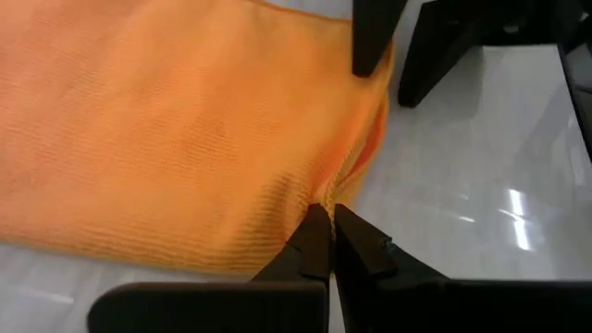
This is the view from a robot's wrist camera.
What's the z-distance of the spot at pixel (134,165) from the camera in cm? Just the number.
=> 12.9
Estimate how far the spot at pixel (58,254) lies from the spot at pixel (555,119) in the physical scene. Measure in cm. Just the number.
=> 30.1
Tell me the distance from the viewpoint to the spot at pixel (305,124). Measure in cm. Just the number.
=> 15.1
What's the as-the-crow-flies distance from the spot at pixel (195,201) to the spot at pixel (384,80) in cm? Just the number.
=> 11.9
